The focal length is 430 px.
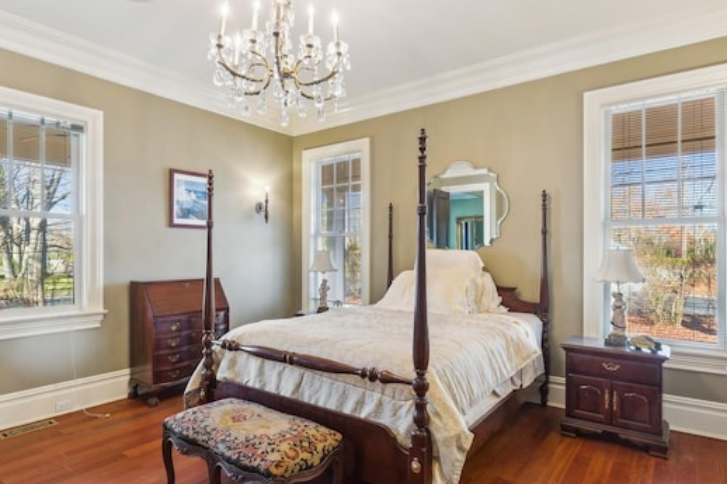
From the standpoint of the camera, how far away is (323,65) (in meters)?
3.90

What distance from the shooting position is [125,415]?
335cm

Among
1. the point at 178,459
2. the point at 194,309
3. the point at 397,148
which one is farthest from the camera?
the point at 397,148

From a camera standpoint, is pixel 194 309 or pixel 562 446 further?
pixel 194 309

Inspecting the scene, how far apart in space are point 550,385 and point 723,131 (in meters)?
2.26

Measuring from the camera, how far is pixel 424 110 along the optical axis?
439 centimetres

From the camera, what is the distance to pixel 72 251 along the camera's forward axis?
3.58m

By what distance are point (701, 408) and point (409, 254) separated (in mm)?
2606

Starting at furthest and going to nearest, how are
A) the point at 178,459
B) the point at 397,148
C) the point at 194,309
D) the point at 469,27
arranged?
the point at 397,148
the point at 194,309
the point at 469,27
the point at 178,459

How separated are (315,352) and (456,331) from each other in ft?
3.06

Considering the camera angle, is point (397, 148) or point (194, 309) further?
point (397, 148)

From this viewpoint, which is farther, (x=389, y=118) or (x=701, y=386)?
(x=389, y=118)

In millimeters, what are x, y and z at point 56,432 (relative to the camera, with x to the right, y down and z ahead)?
(-2192, 1365, 3019)

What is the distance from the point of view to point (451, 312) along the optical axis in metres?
3.43

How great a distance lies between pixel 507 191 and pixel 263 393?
107 inches

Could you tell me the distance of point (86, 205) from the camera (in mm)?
3580

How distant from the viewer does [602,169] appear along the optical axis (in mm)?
3441

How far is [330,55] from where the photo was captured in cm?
242

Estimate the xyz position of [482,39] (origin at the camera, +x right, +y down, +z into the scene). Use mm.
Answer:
(949, -1615, 3455)

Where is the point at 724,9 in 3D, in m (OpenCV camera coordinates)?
(2.43, -1.56, 2.91)

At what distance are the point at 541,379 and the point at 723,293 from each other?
1418mm

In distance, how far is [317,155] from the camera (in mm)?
5210

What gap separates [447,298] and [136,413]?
268 centimetres
